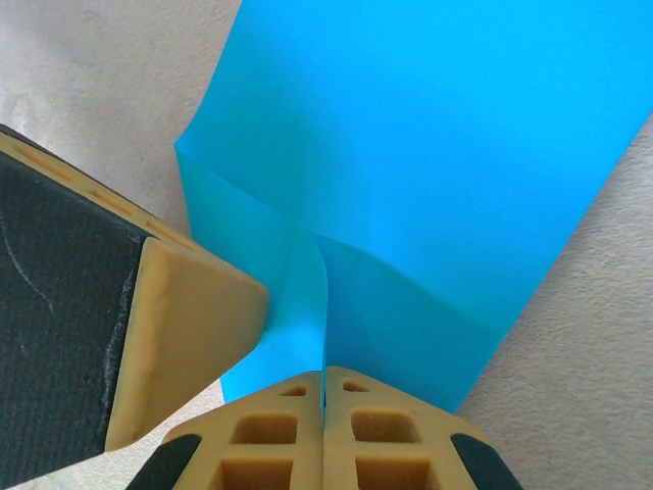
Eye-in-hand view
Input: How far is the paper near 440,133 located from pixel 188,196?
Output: Approx. 7.2 cm
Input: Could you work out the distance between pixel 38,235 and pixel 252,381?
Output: Approx. 6.4 cm
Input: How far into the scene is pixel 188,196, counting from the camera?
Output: Approx. 11.6 cm
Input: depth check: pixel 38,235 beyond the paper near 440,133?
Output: No
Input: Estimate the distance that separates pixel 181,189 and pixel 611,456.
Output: Approx. 11.8 cm
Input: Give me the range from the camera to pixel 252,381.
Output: Approx. 10.3 cm
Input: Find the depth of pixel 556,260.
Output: Approx. 7.4 cm
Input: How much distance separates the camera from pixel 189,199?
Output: Approx. 11.5 cm
